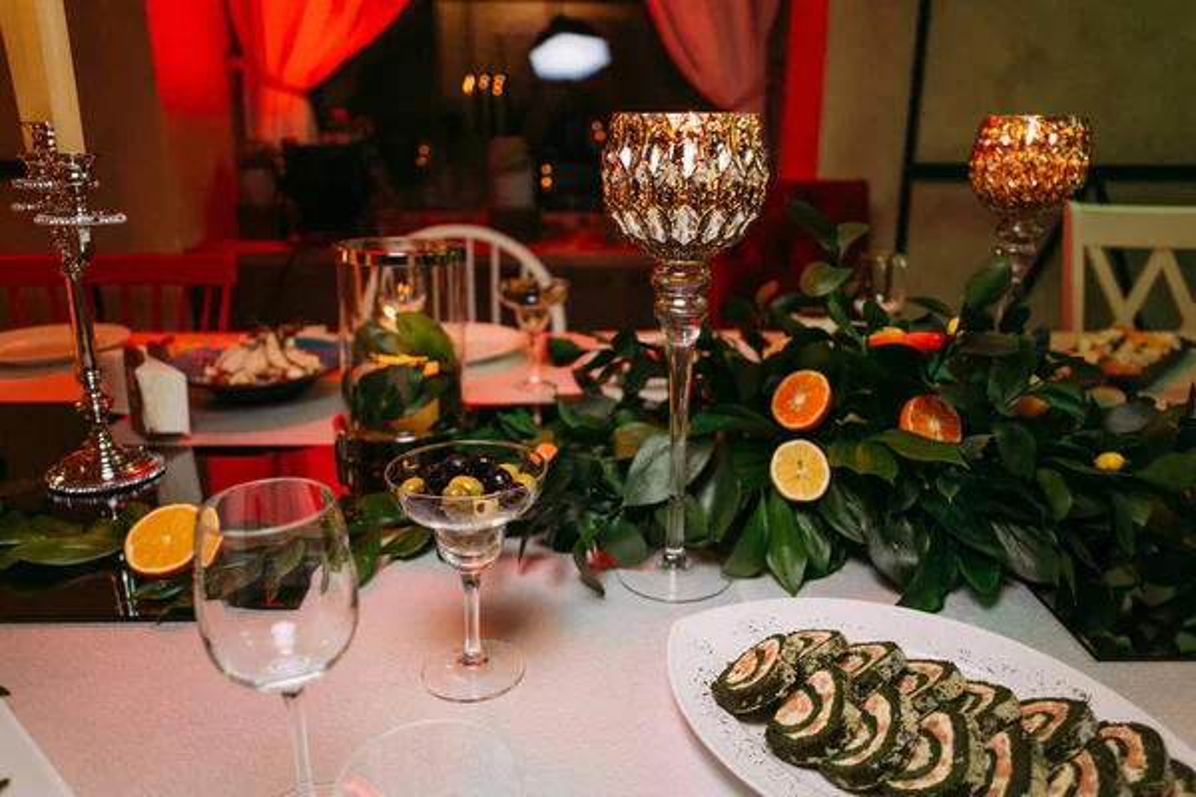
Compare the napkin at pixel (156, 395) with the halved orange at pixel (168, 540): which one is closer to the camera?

The halved orange is closer.

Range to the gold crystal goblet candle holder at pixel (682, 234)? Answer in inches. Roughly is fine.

It's roughly 34 in from the lens.

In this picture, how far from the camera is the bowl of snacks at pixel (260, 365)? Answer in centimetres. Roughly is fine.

Estimated at 133 cm.

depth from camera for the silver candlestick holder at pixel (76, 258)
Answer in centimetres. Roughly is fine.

That's 106 cm.

